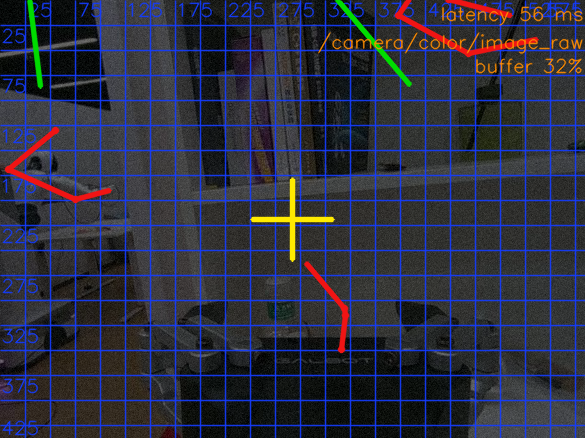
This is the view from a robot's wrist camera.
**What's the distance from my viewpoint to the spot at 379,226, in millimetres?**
676 millimeters

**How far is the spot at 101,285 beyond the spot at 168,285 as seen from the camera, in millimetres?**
3044 millimeters

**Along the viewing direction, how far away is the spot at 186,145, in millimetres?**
475 millimeters

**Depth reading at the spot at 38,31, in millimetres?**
4468 millimeters

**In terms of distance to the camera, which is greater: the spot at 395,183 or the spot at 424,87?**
The spot at 424,87

